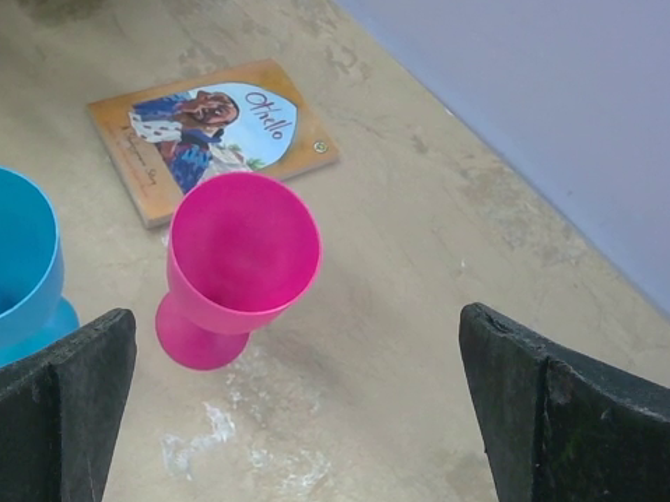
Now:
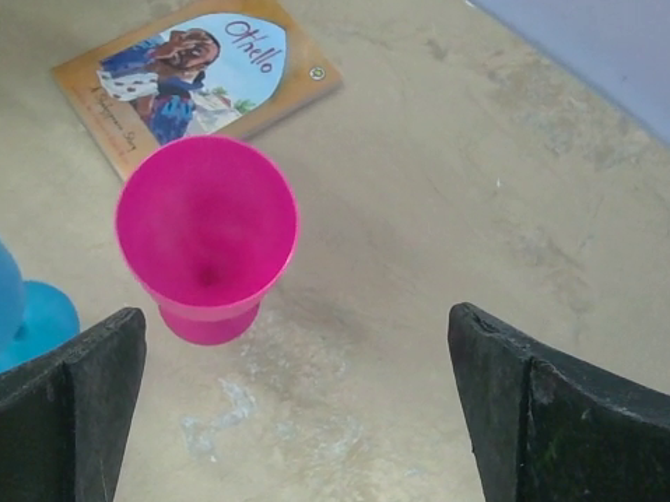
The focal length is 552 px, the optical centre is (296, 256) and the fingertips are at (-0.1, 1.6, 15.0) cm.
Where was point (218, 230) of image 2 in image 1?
[234, 259]
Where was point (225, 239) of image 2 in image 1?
[238, 269]
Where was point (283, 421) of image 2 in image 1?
[258, 449]
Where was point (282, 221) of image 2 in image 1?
[301, 255]
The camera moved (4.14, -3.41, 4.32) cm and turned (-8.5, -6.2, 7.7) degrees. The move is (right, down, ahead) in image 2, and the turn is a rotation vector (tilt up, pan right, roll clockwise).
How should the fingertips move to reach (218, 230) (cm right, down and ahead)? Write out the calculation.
In image 1: (234, 259)
Lens distortion: small
Corrected for the turn = (234, 259) rotated by (8.5, 6.2, -7.7) degrees = (289, 181)
Disparity in x = 289 − 218 = 71 px
Pixels from centre = 289 − 296 = -7 px
Depth = (focal length × move right − pixels from centre × move ahead) ÷ disparity = (552 × 4.14 − (-7) × 4.32) ÷ 71 = (2285.28 − (-30.24)) ÷ 71 = 2315.52 ÷ 71 = 32.6 cm
Right of the camera = (x − centre x) × depth ÷ focal length = (218 − 296) × 32.6 ÷ 552 = -4.6 cm
Down from the camera = (y − centre y) × depth ÷ focal length = (230 − 256) × 32.6 ÷ 552 = -1.5 cm
From the fingertips = (right, down, depth) − fingertips = (-4.6, -1.5, 32.6) − (-0.1, 1.6, 15.0) = (-4.5, -3.1, 17.6) cm
Is that point where the fingertips would close? no
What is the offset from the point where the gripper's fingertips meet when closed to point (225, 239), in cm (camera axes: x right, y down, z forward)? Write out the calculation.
In image 1: (238, 269)
Lens distortion: small
Corrected for the turn = (238, 269) rotated by (8.5, 6.2, -7.7) degrees = (294, 191)
Disparity in x = 294 − 225 = 69 px
Pixels from centre = 294 − 296 = -2 px
Depth = (focal length × move right − pixels from centre × move ahead) ÷ disparity = (552 × 4.14 − (-2) × 4.32) ÷ 69 = (2285.28 − (-8.64)) ÷ 69 = 2293.92 ÷ 69 = 33.2 cm
Right of the camera = (x − centre x) × depth ÷ focal length = (225 − 296) × 33.2 ÷ 552 = -4.3 cm
Down from the camera = (y − centre y) × depth ÷ focal length = (239 − 256) × 33.2 ÷ 552 = -1.0 cm
From the fingertips = (right, down, depth) − fingertips = (-4.3, -1.0, 33.2) − (-0.1, 1.6, 15.0) = (-4.2, -2.6, 18.2) cm
Is that point where the fingertips would close? no
